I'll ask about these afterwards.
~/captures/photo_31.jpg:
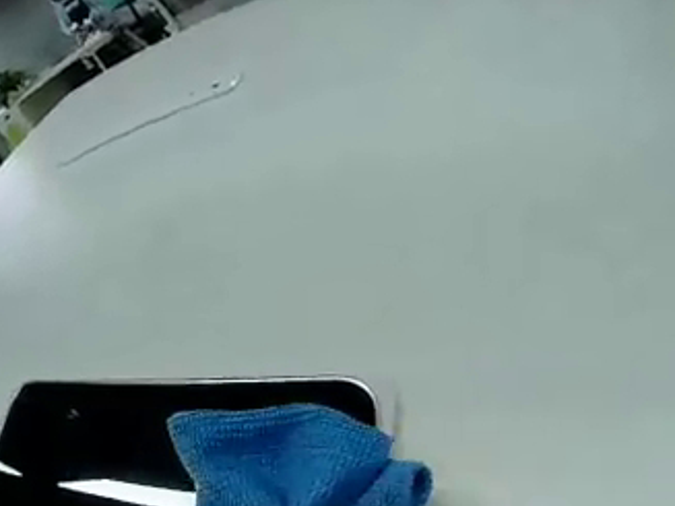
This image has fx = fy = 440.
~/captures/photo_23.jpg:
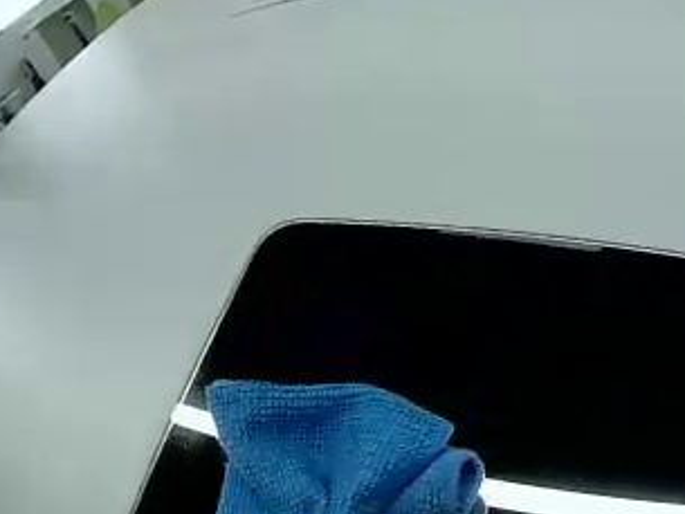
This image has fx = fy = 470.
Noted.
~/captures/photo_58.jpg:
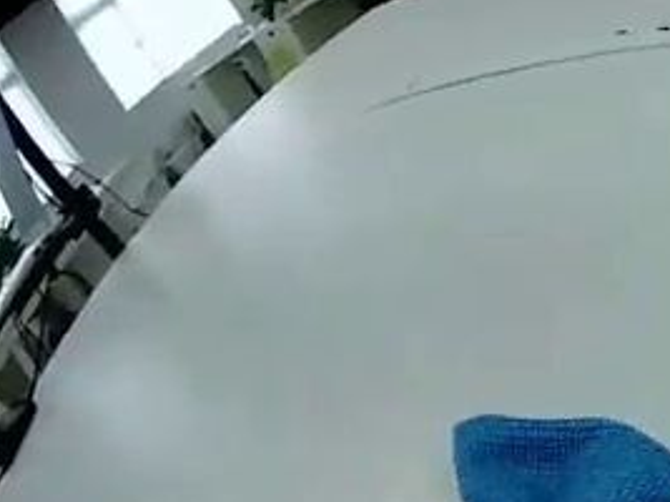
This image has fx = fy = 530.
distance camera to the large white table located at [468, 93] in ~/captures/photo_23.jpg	247 millimetres
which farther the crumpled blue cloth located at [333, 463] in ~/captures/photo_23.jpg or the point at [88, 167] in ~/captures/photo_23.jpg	the point at [88, 167] in ~/captures/photo_23.jpg
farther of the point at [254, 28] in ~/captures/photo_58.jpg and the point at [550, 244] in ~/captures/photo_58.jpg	the point at [254, 28] in ~/captures/photo_58.jpg
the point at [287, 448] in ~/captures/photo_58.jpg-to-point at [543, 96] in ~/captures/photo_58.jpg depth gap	101 millimetres
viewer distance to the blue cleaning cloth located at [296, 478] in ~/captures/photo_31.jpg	102 millimetres
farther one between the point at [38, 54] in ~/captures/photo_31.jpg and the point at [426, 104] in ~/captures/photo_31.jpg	the point at [38, 54] in ~/captures/photo_31.jpg
